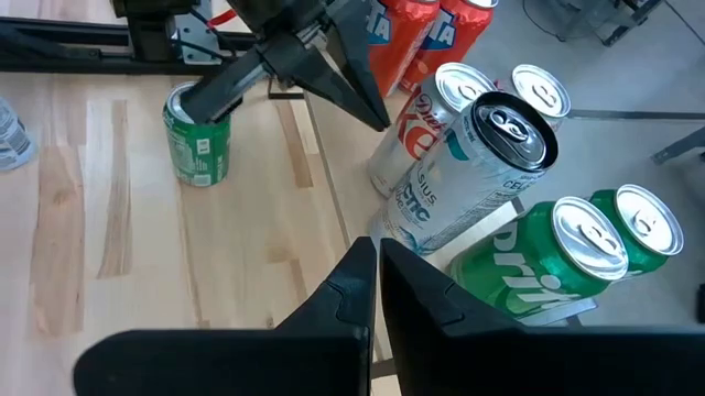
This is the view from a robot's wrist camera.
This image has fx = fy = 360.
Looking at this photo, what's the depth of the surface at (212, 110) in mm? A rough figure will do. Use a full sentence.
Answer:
The distance between the camera and the surface at (212, 110) comes out to 209 mm.
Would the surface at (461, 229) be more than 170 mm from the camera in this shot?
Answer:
Yes.
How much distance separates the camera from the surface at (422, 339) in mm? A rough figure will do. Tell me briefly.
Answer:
The camera depth at the surface at (422, 339) is 66 mm.
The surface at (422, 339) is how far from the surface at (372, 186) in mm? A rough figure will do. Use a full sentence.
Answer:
A straight line from the surface at (372, 186) to the surface at (422, 339) would be 277 mm long.
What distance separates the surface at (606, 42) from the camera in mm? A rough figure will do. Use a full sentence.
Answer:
Relative to the camera, the surface at (606, 42) sits at a depth of 2853 mm.
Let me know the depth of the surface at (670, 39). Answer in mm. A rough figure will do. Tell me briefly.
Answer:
The camera depth at the surface at (670, 39) is 3305 mm.
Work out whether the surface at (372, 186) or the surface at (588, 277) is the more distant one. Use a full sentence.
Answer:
Looking at the surface at (372, 186) and the surface at (588, 277), the one further back is the surface at (372, 186).
